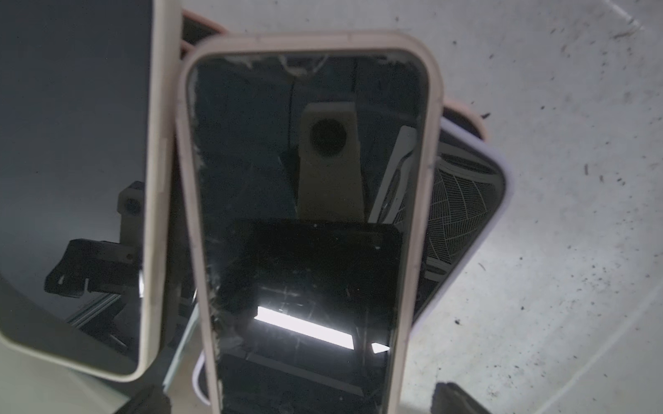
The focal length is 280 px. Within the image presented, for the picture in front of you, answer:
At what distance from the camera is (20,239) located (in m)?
0.092

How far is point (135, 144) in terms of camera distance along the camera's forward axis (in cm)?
8.7

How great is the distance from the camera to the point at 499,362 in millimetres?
161

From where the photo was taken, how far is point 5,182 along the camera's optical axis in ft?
0.276

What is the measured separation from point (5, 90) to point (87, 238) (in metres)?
0.049

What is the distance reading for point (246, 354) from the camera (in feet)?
0.351

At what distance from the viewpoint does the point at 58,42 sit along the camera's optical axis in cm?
7.7

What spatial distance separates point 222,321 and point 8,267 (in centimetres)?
8.5

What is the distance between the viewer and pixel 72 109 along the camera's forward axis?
82mm

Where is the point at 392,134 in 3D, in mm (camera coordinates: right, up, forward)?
(18, 20, 88)

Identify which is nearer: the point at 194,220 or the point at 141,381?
the point at 194,220

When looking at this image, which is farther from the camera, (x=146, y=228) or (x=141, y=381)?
(x=141, y=381)

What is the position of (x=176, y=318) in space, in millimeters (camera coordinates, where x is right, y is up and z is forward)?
(-69, -46, 114)

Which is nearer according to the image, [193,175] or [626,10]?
[193,175]

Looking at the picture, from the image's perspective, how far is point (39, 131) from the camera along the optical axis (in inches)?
3.24

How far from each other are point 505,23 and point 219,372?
17.7 centimetres

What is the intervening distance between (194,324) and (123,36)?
0.105 meters

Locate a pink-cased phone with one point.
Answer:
(305, 245)
